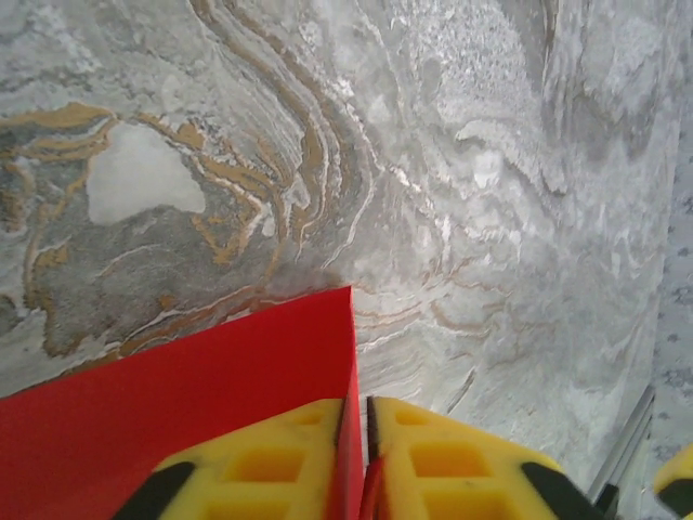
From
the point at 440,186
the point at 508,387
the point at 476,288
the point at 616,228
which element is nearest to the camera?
the point at 440,186

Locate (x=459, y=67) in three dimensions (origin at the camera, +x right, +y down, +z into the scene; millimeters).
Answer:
(38, -68, 148)

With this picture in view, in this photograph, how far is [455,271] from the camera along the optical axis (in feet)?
0.53

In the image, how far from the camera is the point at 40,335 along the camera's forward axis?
0.230ft

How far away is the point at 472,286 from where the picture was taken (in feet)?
0.57

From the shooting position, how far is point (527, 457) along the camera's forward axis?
0.207 feet

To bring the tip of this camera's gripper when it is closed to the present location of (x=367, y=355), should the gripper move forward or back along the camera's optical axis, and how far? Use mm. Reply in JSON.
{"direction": "forward", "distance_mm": 39}

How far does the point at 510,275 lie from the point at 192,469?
0.17 meters

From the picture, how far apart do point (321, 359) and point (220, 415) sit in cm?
2.9

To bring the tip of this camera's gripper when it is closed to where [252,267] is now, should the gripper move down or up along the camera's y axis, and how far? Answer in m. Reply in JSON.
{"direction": "up", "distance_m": 0.034}

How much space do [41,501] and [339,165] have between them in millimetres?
94

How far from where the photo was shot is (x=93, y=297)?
7.5cm

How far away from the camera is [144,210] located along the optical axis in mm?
79

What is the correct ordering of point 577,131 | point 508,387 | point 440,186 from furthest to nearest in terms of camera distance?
point 577,131 > point 508,387 > point 440,186

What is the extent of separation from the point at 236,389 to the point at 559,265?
0.21 meters

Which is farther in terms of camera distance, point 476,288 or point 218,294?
point 476,288

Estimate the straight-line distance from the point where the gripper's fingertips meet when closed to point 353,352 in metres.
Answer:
0.03

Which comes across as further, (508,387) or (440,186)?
(508,387)

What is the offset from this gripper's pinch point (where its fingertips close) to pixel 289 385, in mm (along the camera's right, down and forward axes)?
(-17, -3, 15)

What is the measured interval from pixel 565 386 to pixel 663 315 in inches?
14.73

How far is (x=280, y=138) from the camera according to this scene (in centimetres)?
9.9

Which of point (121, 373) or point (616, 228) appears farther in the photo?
point (616, 228)

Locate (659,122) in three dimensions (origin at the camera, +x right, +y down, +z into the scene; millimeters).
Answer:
(290, -130, 395)

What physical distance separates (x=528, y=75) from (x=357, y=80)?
112 mm

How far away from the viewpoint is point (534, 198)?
20.8 centimetres

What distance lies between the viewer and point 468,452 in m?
0.07

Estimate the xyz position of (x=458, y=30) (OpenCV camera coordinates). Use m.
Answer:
(0.037, -0.079, 0.145)
